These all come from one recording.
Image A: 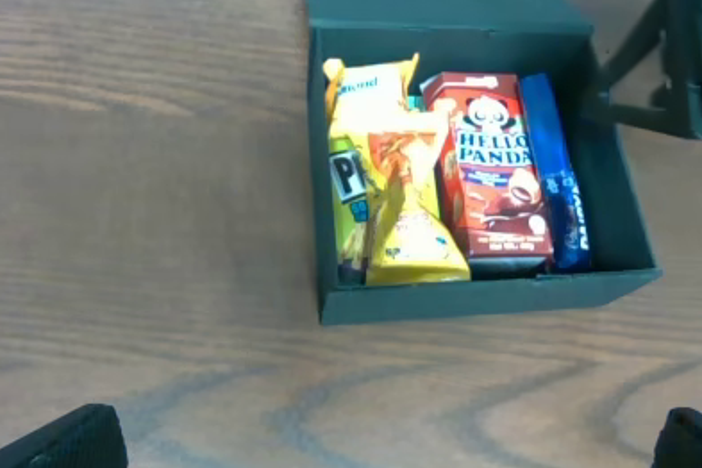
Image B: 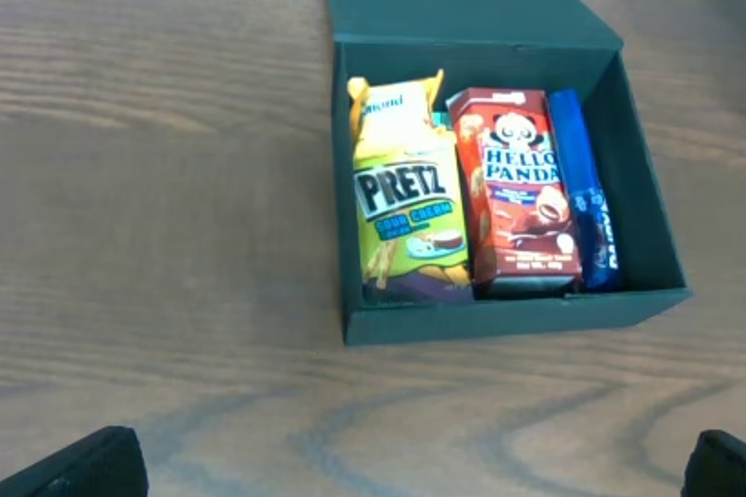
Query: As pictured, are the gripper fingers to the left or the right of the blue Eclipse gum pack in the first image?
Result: Left
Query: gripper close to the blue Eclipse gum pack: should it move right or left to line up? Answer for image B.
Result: Right
